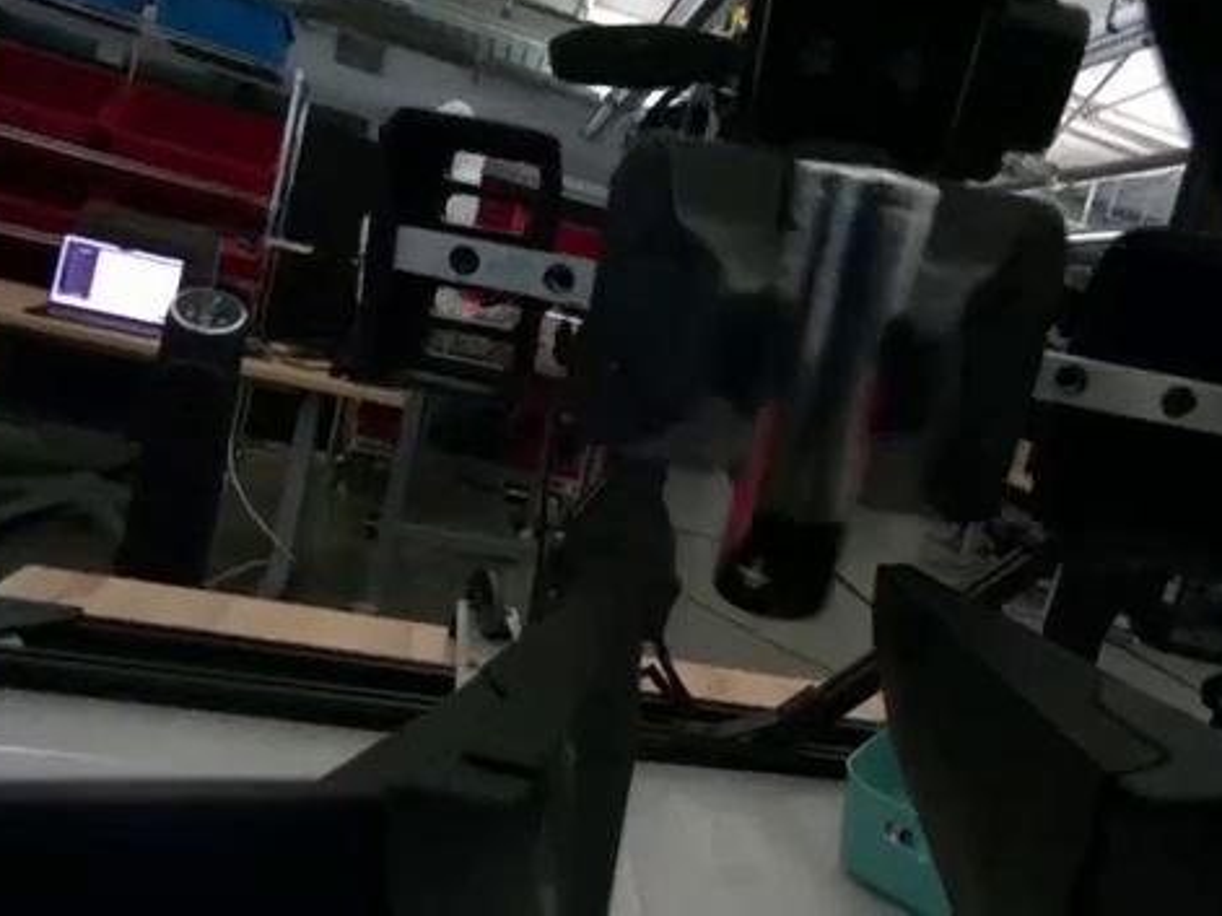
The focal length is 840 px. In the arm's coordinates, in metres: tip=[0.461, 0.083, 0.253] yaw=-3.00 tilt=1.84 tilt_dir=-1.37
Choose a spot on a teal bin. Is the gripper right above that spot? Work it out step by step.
Teal bin: pixel (886, 862)
Going straight down, the gripper lands: below the picture
Error right in the picture ≈ 0.154 m
Error up in the picture ≈ 0.347 m
Picture right, in the arm's axes = (cos(yaw), sin(yaw)) = (cos(-3.00), sin(-3.00)) = (-0.990, -0.141)
Picture up, in the arm's axes = (-sin(yaw), cos(yaw)) = (0.141, -0.990)
Move = error right · picture right + error up · picture up = 0.154 · (-0.990, -0.141) + 0.347 · (0.141, -0.990) = (-0.104, -0.365) m
New position = tip + move = (0.461, 0.083) + (-0.104, -0.365) = (0.357, -0.282) m
Length of the move = √((-0.104)² + (-0.365)²) = 0.380 m
Lined up (within 0.02 m)? 0.380 ≥ 0.02, so no
